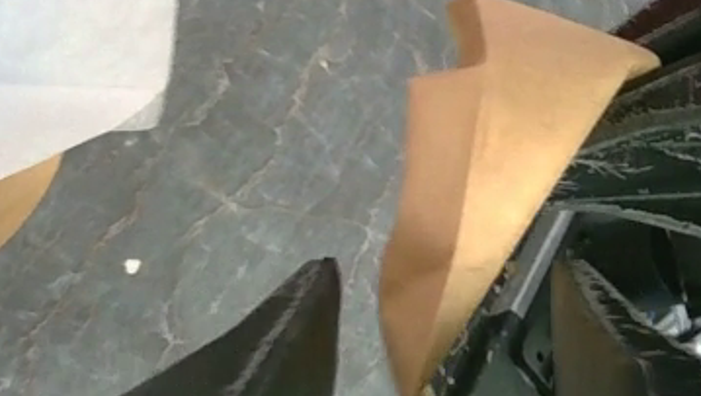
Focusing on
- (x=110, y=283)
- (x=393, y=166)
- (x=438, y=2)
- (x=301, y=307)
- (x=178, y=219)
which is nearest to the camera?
(x=301, y=307)

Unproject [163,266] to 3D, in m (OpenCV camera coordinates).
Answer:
(-0.079, 0.029, 0.376)

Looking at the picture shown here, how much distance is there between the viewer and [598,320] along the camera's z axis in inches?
4.13

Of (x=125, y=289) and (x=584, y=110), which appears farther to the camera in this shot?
(x=125, y=289)

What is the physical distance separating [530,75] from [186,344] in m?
0.278

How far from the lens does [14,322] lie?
335mm

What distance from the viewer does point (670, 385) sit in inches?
3.31

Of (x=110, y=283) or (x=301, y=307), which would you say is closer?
(x=301, y=307)

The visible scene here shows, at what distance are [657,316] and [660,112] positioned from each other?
396 mm

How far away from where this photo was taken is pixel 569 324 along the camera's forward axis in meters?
0.119

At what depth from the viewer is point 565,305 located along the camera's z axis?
123 mm

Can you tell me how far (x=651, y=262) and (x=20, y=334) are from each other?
0.336 meters

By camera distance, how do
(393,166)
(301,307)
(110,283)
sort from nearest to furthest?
(301,307) < (110,283) < (393,166)

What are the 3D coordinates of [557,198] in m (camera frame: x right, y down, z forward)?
(0.042, 0.000, 0.166)

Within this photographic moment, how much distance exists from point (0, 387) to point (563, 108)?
26.8 centimetres

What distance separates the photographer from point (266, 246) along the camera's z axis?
409 millimetres

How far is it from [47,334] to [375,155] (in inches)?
7.75

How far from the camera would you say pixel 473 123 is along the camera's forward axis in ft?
0.391

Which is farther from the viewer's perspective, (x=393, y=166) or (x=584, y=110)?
(x=393, y=166)

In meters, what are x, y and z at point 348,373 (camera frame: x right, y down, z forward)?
(0.000, 0.085, 0.417)

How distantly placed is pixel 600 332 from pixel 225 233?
310 mm

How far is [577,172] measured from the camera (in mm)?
157

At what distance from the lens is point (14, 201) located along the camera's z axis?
0.656 feet
